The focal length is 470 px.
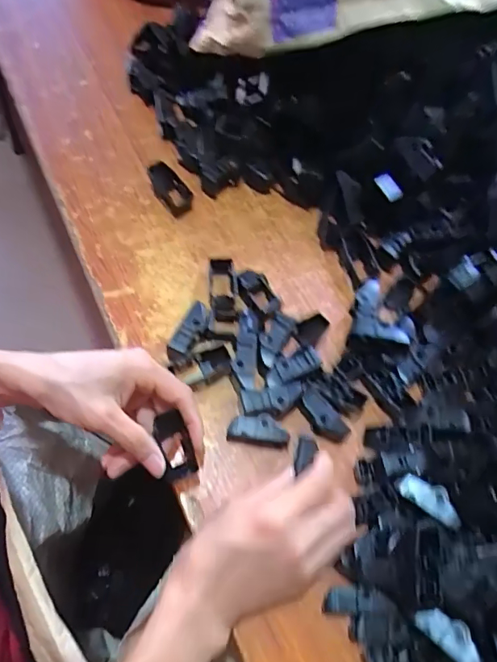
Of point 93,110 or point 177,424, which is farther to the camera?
point 93,110

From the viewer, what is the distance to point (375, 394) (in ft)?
1.255

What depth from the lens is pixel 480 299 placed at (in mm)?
398

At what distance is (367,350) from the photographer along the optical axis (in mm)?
384

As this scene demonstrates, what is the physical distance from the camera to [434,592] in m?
0.287

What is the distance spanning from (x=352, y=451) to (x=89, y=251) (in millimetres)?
283

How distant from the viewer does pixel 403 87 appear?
1.433 feet

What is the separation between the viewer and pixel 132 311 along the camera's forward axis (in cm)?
39.8

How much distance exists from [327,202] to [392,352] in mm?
159

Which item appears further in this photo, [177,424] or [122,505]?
[122,505]

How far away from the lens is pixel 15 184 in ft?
3.940

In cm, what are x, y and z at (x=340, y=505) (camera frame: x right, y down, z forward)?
(5.7, 11.2, 29.7)

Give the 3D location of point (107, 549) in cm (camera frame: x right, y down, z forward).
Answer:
(-19.1, 29.6, 59.7)

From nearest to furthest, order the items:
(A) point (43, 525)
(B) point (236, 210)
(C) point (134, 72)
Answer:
(A) point (43, 525)
(B) point (236, 210)
(C) point (134, 72)

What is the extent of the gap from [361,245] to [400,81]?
0.437 ft

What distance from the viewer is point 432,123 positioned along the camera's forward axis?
43.6 centimetres

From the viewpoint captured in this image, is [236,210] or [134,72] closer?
[236,210]

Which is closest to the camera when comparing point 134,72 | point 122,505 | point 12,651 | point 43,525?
point 12,651

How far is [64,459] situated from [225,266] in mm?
250

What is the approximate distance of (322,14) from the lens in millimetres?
404

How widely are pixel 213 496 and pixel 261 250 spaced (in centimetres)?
21.9

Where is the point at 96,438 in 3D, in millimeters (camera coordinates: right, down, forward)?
(-169, 120, 501)

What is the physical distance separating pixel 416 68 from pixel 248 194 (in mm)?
164
